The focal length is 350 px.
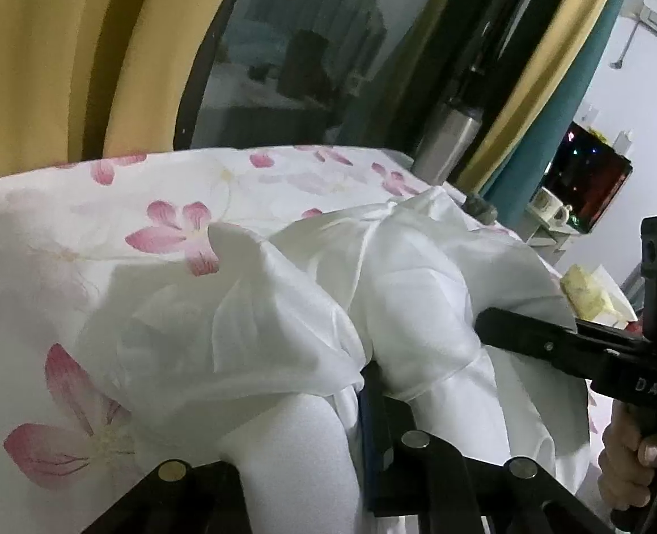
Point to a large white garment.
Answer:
(264,316)

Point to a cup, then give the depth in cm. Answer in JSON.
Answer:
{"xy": [547, 206], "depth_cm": 96.9}

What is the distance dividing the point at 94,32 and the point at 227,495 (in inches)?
13.18

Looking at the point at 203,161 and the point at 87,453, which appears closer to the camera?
the point at 87,453

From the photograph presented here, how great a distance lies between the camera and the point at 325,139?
35.29 inches

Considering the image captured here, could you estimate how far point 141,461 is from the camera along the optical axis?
0.122 metres

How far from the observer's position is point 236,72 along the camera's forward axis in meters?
0.592

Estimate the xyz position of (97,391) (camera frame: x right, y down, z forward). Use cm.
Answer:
(-12.0, 6.3, 14.4)

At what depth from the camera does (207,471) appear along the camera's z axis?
70 mm

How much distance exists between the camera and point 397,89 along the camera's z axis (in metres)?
1.054

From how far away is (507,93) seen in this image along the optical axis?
2.739ft

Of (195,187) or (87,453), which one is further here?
(195,187)

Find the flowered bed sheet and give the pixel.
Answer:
(9, 271)

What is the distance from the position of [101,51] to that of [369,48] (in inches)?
33.74

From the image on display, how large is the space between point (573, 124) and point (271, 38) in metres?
1.604

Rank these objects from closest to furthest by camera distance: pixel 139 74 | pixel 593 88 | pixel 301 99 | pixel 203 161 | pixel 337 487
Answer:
pixel 337 487 → pixel 139 74 → pixel 203 161 → pixel 301 99 → pixel 593 88

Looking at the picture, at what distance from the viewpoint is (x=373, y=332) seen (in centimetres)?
12.5

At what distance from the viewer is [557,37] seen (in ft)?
2.187

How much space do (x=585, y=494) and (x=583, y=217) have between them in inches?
67.37

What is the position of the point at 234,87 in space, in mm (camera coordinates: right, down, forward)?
(-189, -356, 614)
